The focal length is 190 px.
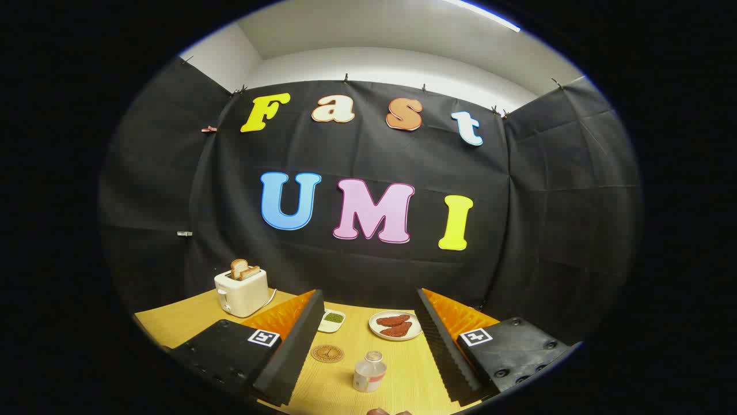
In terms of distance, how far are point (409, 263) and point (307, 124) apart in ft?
3.052

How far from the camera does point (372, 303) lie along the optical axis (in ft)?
2.673

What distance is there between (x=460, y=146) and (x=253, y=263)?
1.280 m

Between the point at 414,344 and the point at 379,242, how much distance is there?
0.509 meters

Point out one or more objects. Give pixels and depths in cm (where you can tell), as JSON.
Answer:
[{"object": "round brown coaster", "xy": [327, 353], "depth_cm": 36.7}, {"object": "small clear plastic bottle", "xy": [369, 372]}, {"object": "cream-coloured toaster", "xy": [242, 291], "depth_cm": 45.6}, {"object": "wooden table", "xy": [184, 320]}]

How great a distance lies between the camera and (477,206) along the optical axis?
843 mm

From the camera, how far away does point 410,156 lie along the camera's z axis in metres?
0.837

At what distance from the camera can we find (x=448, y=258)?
32.77 inches

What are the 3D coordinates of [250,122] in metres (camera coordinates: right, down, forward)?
(-0.728, -0.635, 0.817)

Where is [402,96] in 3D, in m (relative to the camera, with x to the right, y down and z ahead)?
(0.164, -0.758, 0.845)

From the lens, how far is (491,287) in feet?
2.794

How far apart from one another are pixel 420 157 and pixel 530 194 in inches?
24.75

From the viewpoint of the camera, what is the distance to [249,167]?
2.669ft

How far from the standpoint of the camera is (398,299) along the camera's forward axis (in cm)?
81.8

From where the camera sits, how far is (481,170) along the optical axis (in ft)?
2.783
